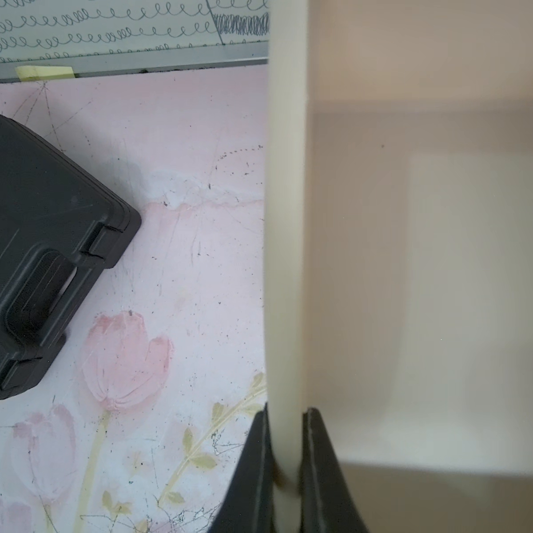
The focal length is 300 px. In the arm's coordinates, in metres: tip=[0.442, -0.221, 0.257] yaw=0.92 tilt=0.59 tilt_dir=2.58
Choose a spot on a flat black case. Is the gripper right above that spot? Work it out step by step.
Flat black case: pixel (3, 259)
Spot straight below the gripper: (286, 429)
Offset right in the picture: about -0.297 m
Offset up in the picture: about 0.077 m
Picture right, in the arm's axes = (cos(yaw), sin(yaw)) = (cos(0.92), sin(0.92)) = (0.606, 0.796)
Picture up, in the arm's axes = (-sin(yaw), cos(yaw)) = (-0.796, 0.606)
Move = offset right * picture right + offset up * picture up = -0.297 * (0.606, 0.796) + 0.077 * (-0.796, 0.606) = (-0.241, -0.190) m
Target = tip + move = (0.442, -0.221) + (-0.241, -0.190) = (0.201, -0.411) m
Distance to move = sqrt((-0.241)^2 + (-0.190)^2) = 0.307 m
Lined up (within 0.02 m)? 0.307 >= 0.02, so no
